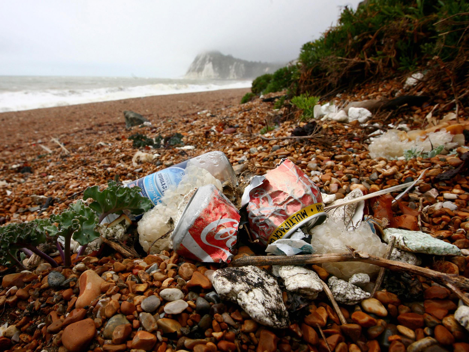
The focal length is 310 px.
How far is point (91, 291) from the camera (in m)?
0.298
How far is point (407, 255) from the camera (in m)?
0.290
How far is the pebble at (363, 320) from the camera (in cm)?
25.8
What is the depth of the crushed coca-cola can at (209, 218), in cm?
31.3
